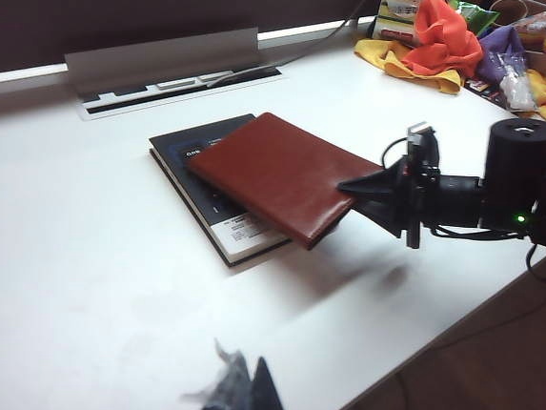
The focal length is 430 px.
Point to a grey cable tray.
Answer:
(162, 60)

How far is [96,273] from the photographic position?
49.7cm

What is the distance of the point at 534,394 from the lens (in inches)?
49.15

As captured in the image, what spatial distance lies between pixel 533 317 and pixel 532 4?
3.279 feet

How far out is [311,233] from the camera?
0.480 metres

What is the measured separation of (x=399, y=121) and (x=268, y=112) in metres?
0.285

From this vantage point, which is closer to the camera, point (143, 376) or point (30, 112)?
point (143, 376)

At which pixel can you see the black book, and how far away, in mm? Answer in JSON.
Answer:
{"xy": [202, 185], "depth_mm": 581}

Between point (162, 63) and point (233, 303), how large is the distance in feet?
1.700

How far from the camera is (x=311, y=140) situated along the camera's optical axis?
0.596m

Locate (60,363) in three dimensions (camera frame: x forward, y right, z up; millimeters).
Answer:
(422, -201, -150)

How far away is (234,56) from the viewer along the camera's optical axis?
88.5cm

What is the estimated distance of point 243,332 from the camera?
464mm

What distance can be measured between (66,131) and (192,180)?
231mm

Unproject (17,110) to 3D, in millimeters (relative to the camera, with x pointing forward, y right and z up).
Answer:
(686, -394, 147)

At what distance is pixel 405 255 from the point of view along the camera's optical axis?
22.35 inches

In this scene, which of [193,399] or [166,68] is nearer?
[193,399]

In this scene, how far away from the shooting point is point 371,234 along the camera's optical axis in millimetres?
586

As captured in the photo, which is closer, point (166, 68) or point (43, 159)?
point (43, 159)
